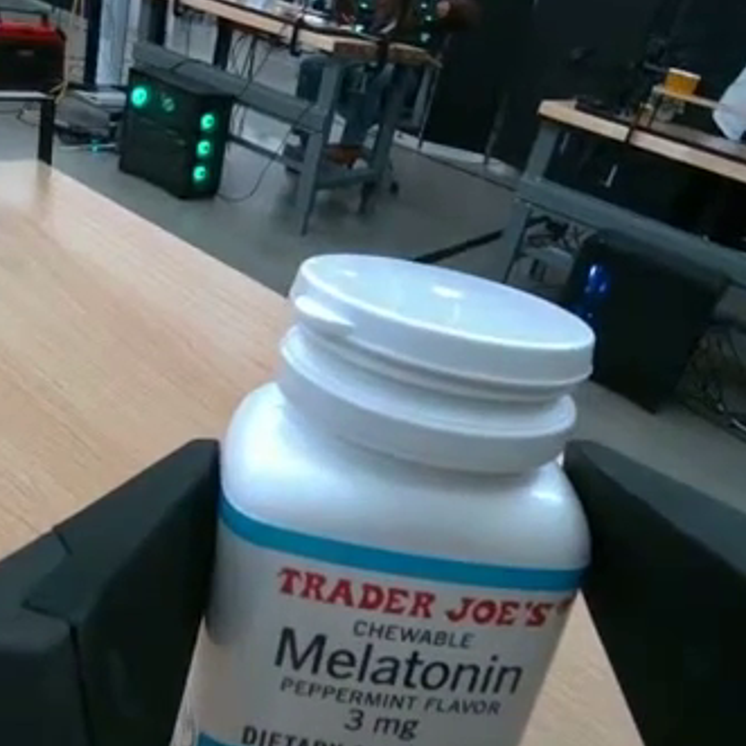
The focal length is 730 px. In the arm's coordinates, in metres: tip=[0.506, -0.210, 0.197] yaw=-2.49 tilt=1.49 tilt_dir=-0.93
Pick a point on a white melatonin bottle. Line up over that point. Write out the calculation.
White melatonin bottle: at (395, 551)
Spot straight below the gripper: (391, 490)
Offset right in the image ~ -0.003 m
Offset up in the image ~ -0.023 m
Image right, in the arm's axes = (cos(yaw), sin(yaw)) = (cos(-2.49), sin(-2.49)) = (-0.795, -0.606)
Image up, in the arm's axes = (-sin(yaw), cos(yaw)) = (0.606, -0.795)
Move = offset right * image right + offset up * image up = -0.003 * (-0.795, -0.606) + (-0.023) * (0.606, -0.795) = (-0.012, 0.020) m
Target = tip + move = (0.506, -0.210) + (-0.012, 0.020) = (0.494, -0.190) m
Length of the move = sqrt((-0.012)**2 + 0.020**2) = 0.023 m
Lined up to begin with (within 0.02 m)? 0.023 >= 0.02, so no
